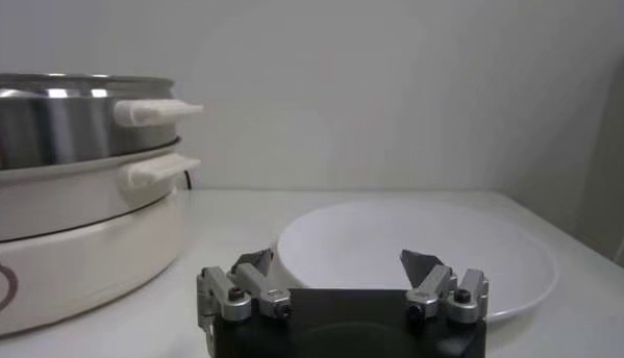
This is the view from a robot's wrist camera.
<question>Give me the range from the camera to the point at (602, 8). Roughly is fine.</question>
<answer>About 0.61 m</answer>
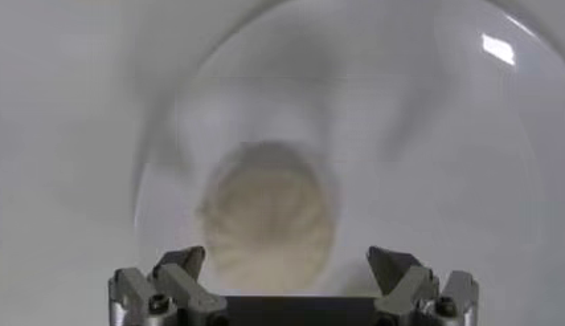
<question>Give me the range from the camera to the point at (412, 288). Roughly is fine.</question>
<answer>About 0.17 m</answer>
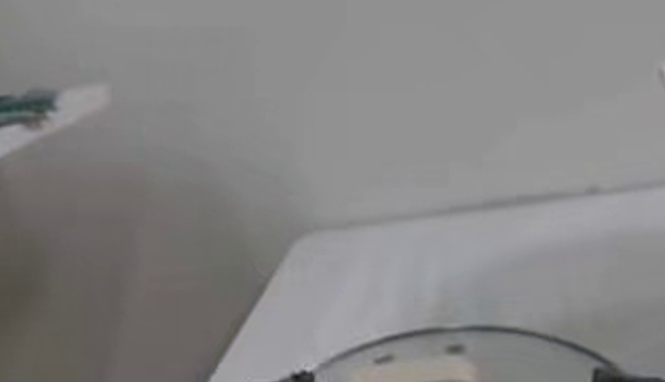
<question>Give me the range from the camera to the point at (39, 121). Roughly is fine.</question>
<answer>About 0.56 m</answer>
